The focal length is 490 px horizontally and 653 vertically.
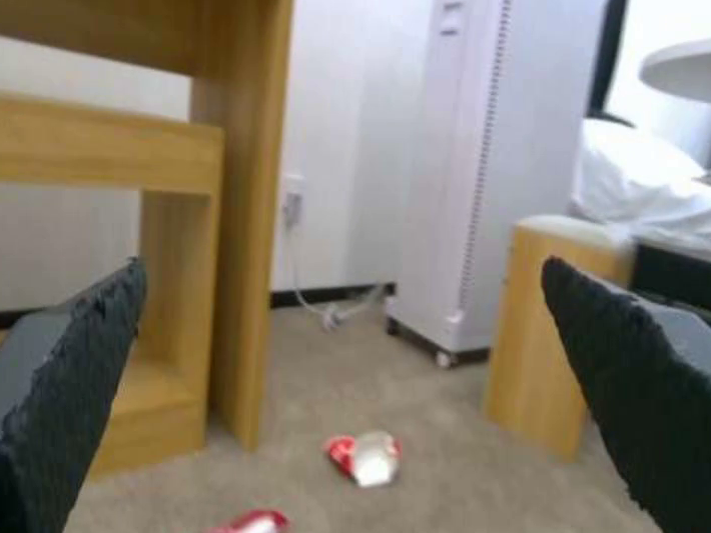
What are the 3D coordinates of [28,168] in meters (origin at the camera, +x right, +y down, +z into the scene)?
(-0.497, -0.112, 0.691)

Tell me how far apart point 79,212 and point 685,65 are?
157.4cm

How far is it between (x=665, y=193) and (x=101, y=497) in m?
2.295

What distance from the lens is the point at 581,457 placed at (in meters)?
1.296

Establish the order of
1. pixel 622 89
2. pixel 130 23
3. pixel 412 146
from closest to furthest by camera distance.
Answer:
pixel 130 23 < pixel 412 146 < pixel 622 89

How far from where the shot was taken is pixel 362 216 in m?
2.059

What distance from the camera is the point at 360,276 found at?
2.122 m

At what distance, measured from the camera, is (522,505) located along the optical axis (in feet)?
3.481

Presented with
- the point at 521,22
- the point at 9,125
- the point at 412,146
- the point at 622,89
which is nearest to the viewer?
the point at 9,125

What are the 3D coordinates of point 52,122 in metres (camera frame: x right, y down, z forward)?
(-0.466, -0.167, 0.704)

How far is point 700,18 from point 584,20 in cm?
281.7

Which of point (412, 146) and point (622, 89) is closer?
point (412, 146)

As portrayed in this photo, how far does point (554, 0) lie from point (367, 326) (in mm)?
1009

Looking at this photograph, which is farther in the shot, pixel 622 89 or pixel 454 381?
pixel 622 89

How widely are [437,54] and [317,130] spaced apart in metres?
0.481

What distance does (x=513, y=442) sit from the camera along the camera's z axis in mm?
1297

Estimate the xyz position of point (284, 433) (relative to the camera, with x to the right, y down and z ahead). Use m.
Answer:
(-0.166, 0.291, 1.111)

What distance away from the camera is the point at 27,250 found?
1.297m

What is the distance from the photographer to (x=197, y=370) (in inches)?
38.15

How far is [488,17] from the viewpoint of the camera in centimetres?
146.2

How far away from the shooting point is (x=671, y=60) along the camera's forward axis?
112.7 centimetres

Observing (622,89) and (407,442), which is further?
(622,89)

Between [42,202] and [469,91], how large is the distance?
4.182ft
